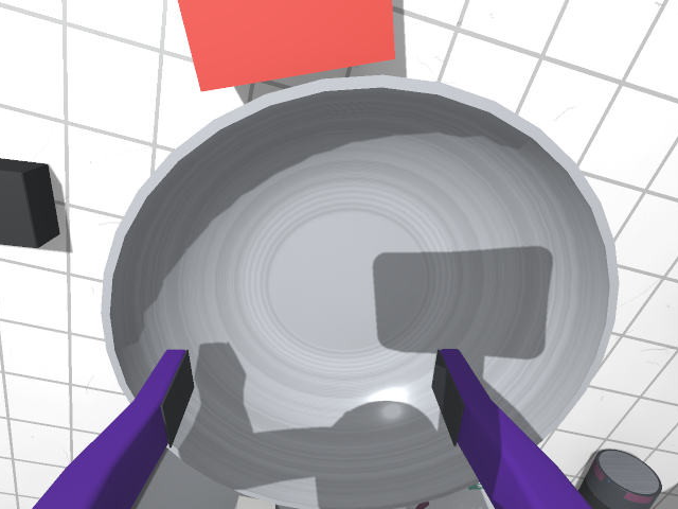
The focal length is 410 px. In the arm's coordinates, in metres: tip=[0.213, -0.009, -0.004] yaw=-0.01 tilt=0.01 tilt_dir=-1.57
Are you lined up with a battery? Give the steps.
Battery: at (620, 491)
Going straight down, the gripper lands at: (313, 313)
Offset right in the image: about 0.173 m
Offset up in the image: about -0.102 m
Image right, in the arm's axes = (cos(yaw), sin(yaw)) = (cos(-0.01), sin(-0.01)) = (1.000, -0.010)
Image up, in the arm's axes = (-sin(yaw), cos(yaw)) = (0.010, 1.000)
Move = offset right * image right + offset up * image up = 0.173 * (1.000, -0.010) + (-0.102) * (0.010, 1.000) = (0.172, -0.104) m
Goal = tip + move = (0.213, -0.009) + (0.172, -0.104) = (0.385, -0.113) m
Distance to move = sqrt(0.172^2 + (-0.104)^2) = 0.201 m
Lined up (within 0.02 m)? 0.201 >= 0.02, so no
